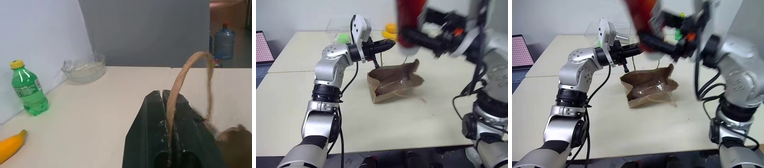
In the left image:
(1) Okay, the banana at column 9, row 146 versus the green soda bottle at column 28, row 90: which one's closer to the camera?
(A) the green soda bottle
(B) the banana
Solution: B
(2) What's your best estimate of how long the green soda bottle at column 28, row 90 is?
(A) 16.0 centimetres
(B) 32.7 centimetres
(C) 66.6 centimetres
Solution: A
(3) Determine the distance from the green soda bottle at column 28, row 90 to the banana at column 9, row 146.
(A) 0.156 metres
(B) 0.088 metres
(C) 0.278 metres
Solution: A
